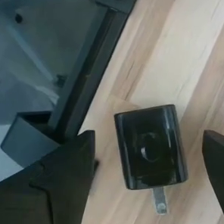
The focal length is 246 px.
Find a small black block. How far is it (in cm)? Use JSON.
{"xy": [148, 147], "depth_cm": 11.7}
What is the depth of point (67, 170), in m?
0.070
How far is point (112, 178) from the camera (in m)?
0.151
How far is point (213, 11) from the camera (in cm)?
14.6
